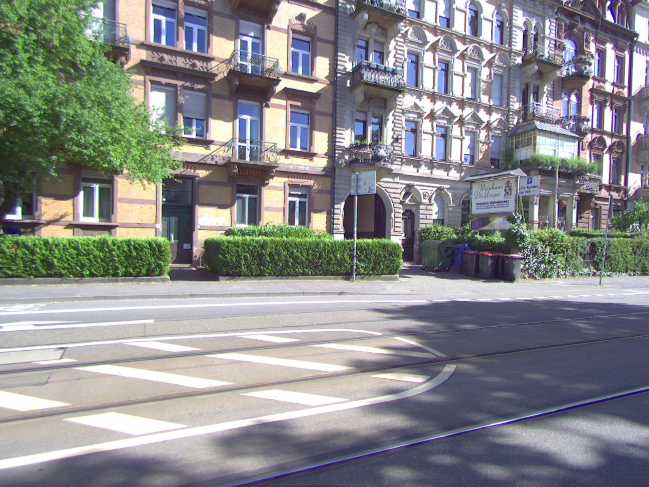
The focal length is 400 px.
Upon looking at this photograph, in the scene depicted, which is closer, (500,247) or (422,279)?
(422,279)

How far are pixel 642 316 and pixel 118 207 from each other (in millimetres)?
17084

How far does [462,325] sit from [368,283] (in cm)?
572

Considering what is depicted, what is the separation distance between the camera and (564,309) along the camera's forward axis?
9027mm

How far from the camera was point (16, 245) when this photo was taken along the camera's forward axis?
10.5 meters

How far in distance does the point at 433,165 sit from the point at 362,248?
36.1 feet

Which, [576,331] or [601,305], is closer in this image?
[576,331]

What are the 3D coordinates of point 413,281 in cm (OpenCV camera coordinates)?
(319, 129, 1436)

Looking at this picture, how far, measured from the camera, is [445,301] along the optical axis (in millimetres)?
9672

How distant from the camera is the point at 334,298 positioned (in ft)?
32.6

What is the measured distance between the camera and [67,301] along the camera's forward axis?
28.8 ft

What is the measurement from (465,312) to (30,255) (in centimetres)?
1121

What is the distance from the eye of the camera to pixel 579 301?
10264 millimetres

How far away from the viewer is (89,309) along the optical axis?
781 cm

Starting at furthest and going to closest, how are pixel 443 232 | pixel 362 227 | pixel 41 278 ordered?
1. pixel 362 227
2. pixel 443 232
3. pixel 41 278

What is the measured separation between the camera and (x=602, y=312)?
29.5 feet

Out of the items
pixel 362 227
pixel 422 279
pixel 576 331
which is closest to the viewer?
pixel 576 331

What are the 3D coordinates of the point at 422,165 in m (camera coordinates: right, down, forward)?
(5.57, -4.26, 22.87)

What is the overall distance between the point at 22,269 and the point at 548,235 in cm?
1995

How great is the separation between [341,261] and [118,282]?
7.14m

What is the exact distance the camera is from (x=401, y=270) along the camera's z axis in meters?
17.5

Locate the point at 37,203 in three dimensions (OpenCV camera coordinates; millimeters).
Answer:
(-10850, -1462, 14842)

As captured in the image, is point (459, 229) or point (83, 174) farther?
point (459, 229)
